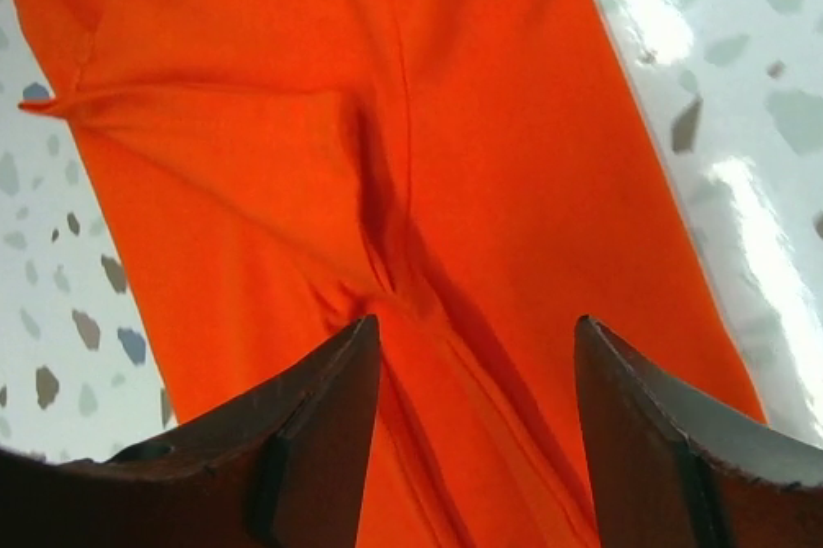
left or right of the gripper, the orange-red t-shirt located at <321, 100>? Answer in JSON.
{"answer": "left"}
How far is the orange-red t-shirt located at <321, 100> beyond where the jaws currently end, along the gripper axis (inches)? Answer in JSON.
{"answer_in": 4.1}
